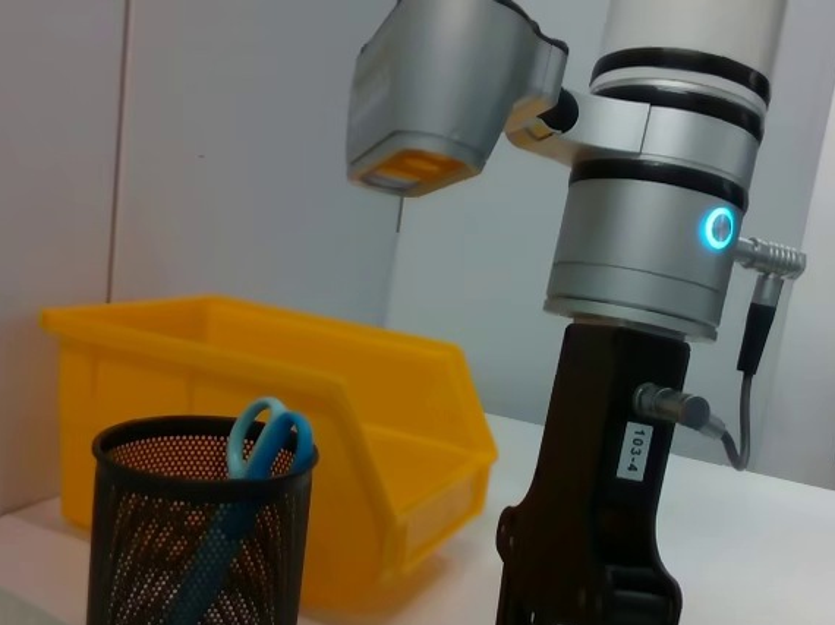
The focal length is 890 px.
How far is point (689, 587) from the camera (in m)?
0.530
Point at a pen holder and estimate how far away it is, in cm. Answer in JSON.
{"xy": [166, 491], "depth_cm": 30.5}
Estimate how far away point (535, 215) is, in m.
0.898
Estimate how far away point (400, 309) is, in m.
0.935
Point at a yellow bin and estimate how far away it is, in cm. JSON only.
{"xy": [391, 403], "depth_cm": 54.3}
